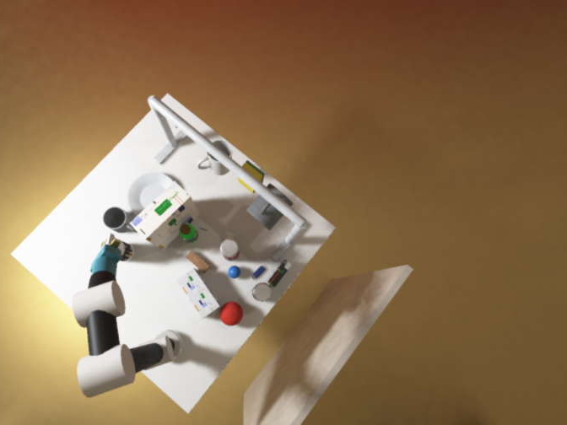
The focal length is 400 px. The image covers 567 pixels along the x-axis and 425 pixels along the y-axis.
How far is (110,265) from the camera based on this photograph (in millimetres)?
799

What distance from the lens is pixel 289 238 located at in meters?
1.164

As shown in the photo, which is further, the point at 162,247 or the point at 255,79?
the point at 255,79

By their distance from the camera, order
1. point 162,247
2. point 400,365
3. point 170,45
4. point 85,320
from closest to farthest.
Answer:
point 85,320 < point 162,247 < point 400,365 < point 170,45

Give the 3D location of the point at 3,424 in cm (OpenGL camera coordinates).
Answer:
(-136.4, -103.6, -185.8)

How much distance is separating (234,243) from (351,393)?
1.339m

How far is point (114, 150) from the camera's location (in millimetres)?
1284

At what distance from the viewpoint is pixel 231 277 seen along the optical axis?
1.209 m

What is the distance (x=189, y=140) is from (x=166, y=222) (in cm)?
38.3

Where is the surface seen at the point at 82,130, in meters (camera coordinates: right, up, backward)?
(-1.147, 0.469, -2.198)

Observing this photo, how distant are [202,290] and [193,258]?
0.116 meters

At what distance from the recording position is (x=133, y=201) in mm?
1242

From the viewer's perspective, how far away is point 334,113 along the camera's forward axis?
236.8 centimetres

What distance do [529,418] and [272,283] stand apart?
1811 mm

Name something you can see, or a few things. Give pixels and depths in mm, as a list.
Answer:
- box (198, 293): 1146 mm
- bottle (188, 233): 1124 mm
- can (261, 292): 1106 mm
- block (197, 261): 1214 mm

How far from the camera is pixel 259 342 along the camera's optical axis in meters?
2.058

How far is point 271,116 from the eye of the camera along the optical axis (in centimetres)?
232.5

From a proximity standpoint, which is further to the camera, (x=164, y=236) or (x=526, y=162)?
(x=526, y=162)
